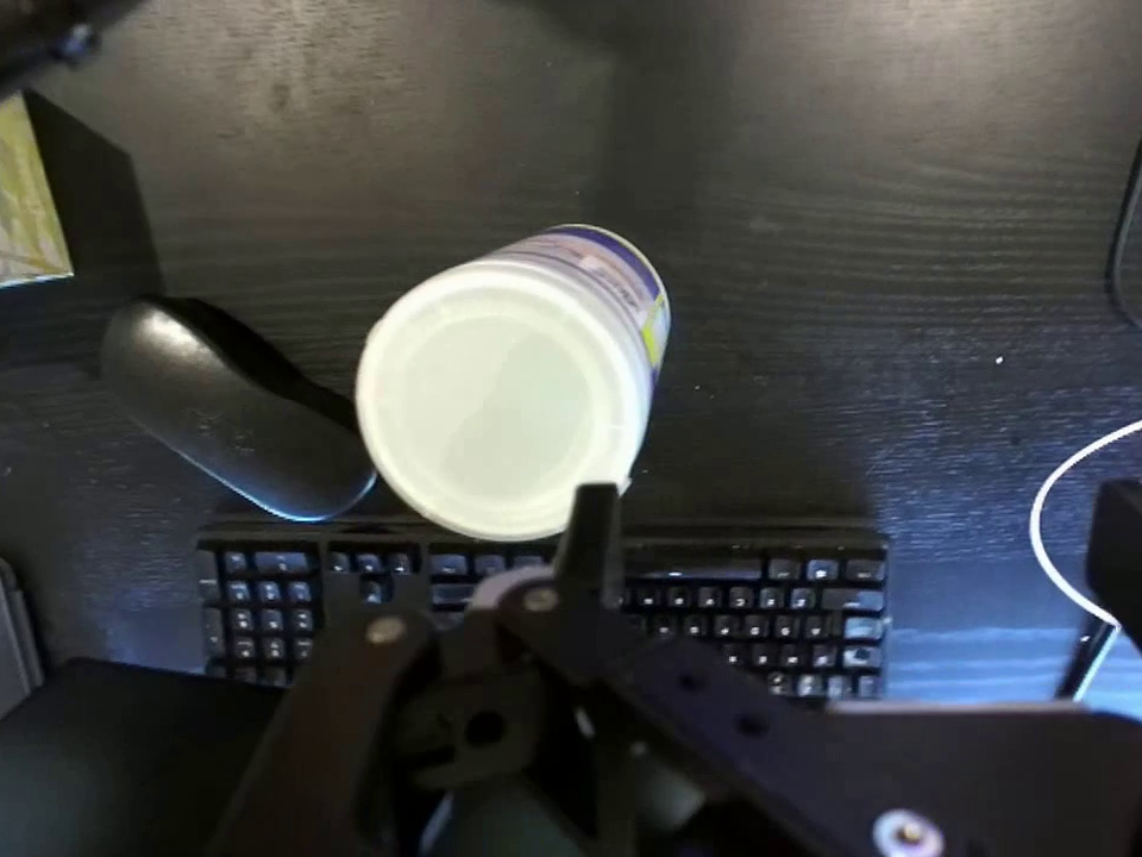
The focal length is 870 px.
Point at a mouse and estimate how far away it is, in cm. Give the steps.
Location: (202, 382)
Edge pixels: (111, 320), (364, 493)
Size in pixels = √((364 − 111)² + (493 − 320)²) = 306 px
Actual size ≈ 17.1 cm
Depth = focal length × actual size ÷ size in pixels = 870 × 17.1 ÷ 306 = 48.6 cm
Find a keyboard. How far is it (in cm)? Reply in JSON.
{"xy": [773, 590], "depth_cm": 54.6}
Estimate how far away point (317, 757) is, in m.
0.086
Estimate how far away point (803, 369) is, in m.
0.536
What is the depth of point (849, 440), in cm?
55.0
